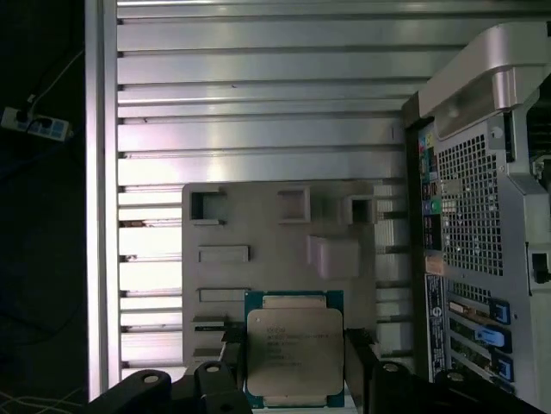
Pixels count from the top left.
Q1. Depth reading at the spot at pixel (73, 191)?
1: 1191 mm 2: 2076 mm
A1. 1: 1191 mm

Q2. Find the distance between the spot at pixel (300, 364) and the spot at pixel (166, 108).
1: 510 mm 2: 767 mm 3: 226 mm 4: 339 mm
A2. 4: 339 mm

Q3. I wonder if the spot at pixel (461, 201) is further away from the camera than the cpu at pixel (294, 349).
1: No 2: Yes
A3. 2: Yes

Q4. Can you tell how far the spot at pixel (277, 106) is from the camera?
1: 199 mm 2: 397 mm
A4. 2: 397 mm

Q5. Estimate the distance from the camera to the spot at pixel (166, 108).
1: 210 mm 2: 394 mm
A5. 2: 394 mm

